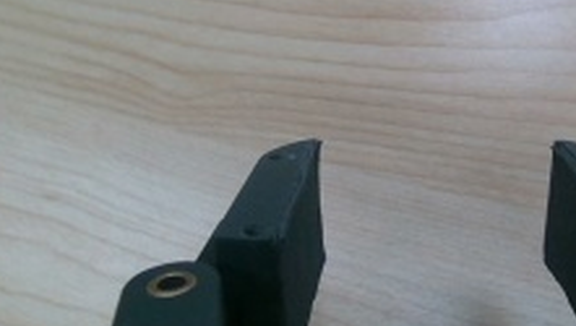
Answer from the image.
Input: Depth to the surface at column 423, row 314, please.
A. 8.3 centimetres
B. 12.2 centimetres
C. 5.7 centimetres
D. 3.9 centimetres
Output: B
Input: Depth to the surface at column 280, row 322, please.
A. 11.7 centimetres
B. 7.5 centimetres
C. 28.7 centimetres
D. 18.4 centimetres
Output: B
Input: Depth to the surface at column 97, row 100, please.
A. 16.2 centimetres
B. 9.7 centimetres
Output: A
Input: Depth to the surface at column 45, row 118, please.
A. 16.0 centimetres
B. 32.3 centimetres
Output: A
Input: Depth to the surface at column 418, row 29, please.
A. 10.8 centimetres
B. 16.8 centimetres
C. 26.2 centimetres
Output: B
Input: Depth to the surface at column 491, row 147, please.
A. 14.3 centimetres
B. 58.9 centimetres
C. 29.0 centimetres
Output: A
